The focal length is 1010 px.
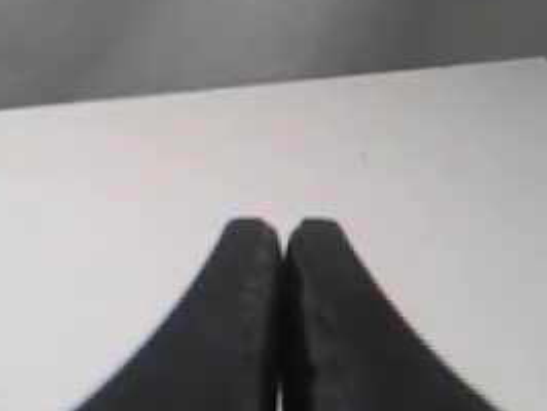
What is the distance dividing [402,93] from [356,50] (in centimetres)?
24.6

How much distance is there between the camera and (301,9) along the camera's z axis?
2.856ft

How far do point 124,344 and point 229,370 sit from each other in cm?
38.0

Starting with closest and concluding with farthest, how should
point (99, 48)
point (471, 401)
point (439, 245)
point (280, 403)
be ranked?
point (471, 401), point (280, 403), point (439, 245), point (99, 48)

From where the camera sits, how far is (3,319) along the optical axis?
1.552 ft

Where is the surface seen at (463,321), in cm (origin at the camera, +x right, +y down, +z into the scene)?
(8.3, 5.0, 45.5)

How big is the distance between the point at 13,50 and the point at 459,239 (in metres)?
0.476

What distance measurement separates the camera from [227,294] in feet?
0.317

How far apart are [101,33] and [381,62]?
252 mm

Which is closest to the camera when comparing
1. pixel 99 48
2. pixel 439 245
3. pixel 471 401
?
pixel 471 401

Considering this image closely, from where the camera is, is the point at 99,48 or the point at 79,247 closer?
the point at 79,247

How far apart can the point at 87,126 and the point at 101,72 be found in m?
0.233

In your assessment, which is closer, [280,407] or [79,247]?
[280,407]

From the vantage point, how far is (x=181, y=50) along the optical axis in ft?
2.849

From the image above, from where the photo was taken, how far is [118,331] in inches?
18.18

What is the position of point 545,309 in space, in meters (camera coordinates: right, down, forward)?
(0.120, 0.045, 0.461)

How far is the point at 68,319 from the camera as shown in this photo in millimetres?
471

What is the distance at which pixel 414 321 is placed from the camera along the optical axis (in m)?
0.457

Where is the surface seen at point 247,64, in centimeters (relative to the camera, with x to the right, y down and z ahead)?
(-2.3, -12.4, 88.6)

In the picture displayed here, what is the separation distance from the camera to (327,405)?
78 millimetres

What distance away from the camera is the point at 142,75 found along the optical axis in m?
0.873

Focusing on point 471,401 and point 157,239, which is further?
point 157,239

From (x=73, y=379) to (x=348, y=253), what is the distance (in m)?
0.350
